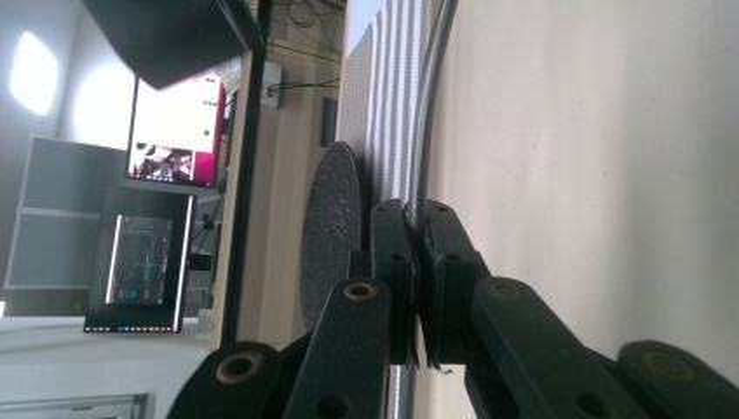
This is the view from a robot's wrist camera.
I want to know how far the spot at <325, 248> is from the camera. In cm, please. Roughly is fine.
43 cm
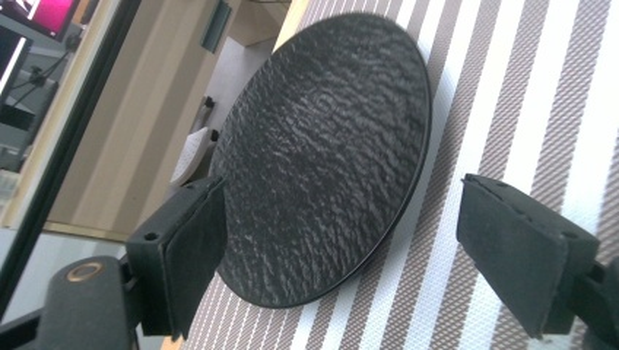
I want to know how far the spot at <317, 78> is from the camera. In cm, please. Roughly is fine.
24 cm
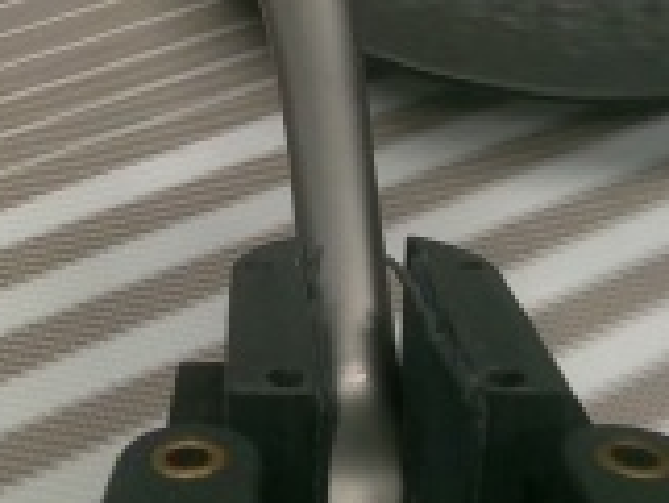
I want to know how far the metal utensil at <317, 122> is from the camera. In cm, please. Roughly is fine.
12 cm
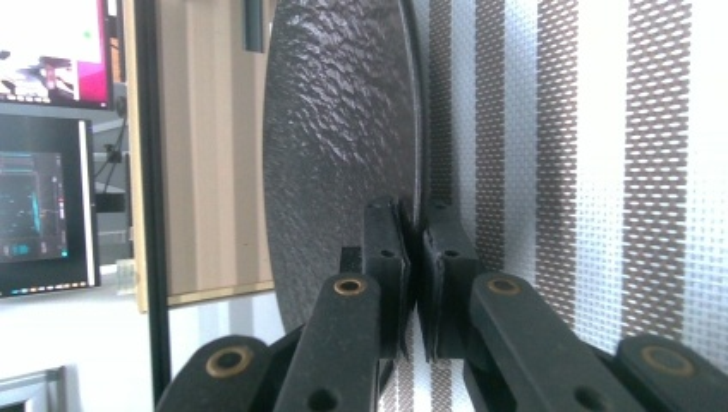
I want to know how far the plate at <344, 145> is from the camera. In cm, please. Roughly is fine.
17 cm
